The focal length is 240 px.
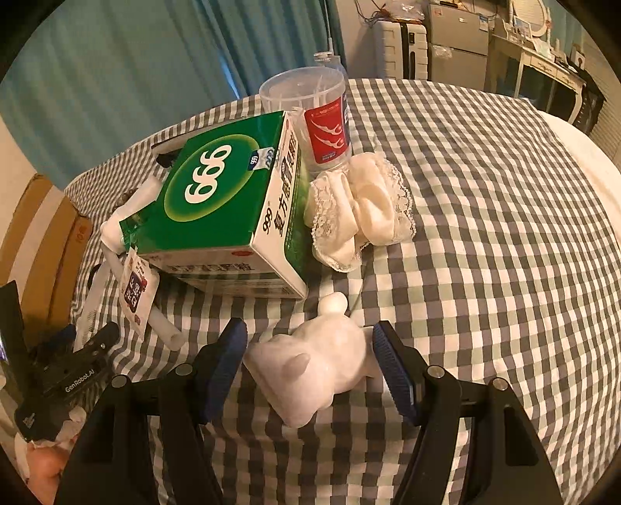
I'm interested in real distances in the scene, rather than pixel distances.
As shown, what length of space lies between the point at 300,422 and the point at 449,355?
84 millimetres

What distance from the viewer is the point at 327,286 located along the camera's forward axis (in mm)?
142

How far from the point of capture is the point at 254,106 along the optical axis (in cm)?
26.8

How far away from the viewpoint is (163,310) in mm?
166

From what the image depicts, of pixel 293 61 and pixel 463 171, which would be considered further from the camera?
pixel 293 61

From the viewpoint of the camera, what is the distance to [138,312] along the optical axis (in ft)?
0.487

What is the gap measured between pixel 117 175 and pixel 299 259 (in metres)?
0.416

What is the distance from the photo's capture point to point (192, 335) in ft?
0.497

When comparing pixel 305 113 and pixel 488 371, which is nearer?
pixel 488 371

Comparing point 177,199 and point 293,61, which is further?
point 293,61

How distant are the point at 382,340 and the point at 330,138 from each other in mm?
127

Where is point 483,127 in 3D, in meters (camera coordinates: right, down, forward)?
(0.199, -0.151, 0.188)

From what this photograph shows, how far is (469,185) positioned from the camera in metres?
0.155

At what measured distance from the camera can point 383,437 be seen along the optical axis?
0.301 feet

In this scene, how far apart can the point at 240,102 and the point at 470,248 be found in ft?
1.100

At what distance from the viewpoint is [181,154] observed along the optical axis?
0.121 m

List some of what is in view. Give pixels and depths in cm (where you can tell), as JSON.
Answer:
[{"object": "clear cup", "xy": [310, 116]}, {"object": "lace scrunchie", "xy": [360, 209]}, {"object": "green box", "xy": [229, 202], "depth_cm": 9.1}, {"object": "white figurine", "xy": [314, 373], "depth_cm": 9.5}]

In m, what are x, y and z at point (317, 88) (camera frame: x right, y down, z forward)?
(0.005, -0.107, 0.122)
